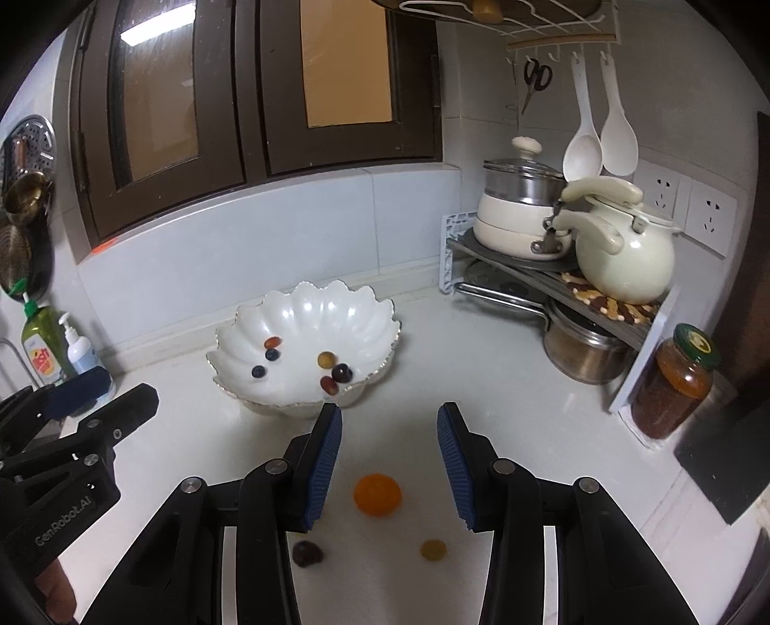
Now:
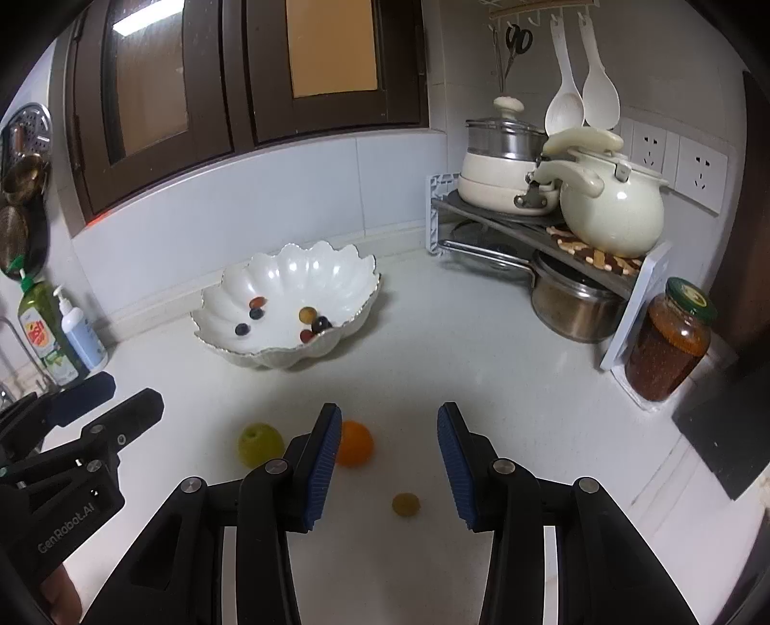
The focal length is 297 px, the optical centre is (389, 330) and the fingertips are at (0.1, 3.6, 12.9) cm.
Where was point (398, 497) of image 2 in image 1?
[426, 543]
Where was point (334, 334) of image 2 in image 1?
[359, 387]
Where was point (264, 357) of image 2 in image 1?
[290, 410]
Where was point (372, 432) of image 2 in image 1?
[399, 484]
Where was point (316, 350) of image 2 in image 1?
[341, 401]
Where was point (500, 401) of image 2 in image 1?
[509, 434]
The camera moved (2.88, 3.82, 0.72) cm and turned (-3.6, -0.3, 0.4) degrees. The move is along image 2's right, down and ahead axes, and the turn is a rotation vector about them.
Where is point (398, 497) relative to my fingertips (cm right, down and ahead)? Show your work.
In image 1: (426, 543)
Lens distortion: too large to triangulate
Estimated depth ≈ 22.0 cm
Right of the camera ≈ 0.7 cm
Down from the camera ≈ 14.0 cm
From the fingertips = (right, down, depth) − fingertips = (0.7, 14.0, 22.0) − (0.1, 3.6, 12.9) = (0.6, 10.4, 9.1) cm
Between the fingers? no
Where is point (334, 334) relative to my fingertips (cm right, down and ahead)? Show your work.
In image 1: (359, 387)
Lens distortion: small
With the camera's turn undone = (359, 387) rotated by (3.6, 0.3, -0.4) degrees = (361, 368)
Parallax in y = 368 − 334 = 34 px
Pixels from centre = 368 − 330 = 38 px
Depth = (focal length × move down − pixels from centre × move ahead) / parallax = (297 × 3.82 − 38 × 0.72) / 34 = (1134.54 − 27.36) / 34 = 1107.18 / 34 = 32.6 cm
Right of the camera = (x − centre x) × depth / focal length = (334 − 389) × 32.6 / 297 = -6.0 cm
Down from the camera = (y − centre y) × depth / focal length = (334 − 330) × 32.6 / 297 = 0.4 cm
From the fingertips = (right, down, depth) − fingertips = (-6.0, 0.4, 32.6) − (0.1, 3.6, 12.9) = (-6.1, -3.2, 19.7) cm
Between the fingers? no
